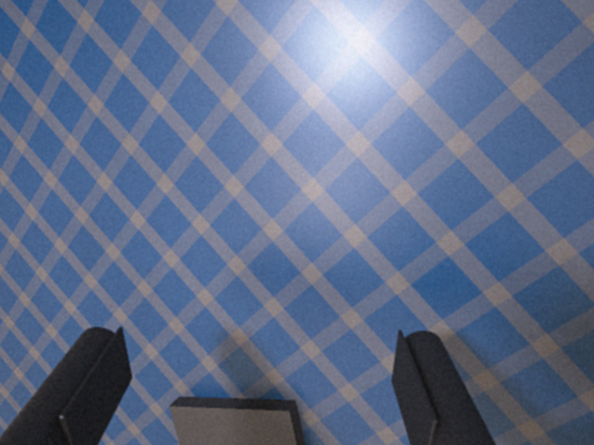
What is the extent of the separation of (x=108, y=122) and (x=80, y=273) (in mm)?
81

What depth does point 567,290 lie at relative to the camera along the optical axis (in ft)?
0.449

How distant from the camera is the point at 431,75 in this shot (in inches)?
5.50

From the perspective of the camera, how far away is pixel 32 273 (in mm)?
223

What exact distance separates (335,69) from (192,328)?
5.16 inches

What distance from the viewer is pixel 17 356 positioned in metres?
0.242

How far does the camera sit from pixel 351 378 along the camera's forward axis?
6.66 inches

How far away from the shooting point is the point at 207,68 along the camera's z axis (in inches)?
6.53

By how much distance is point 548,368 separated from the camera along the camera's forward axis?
0.469 feet

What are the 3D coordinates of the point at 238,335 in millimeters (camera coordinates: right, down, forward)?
(-27, 52, 184)

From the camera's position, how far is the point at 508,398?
0.490 ft

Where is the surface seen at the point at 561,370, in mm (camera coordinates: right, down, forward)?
(93, 53, 142)

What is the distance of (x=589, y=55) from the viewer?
0.409 ft

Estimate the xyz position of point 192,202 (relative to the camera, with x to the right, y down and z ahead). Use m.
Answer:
(-0.046, -0.008, 0.180)
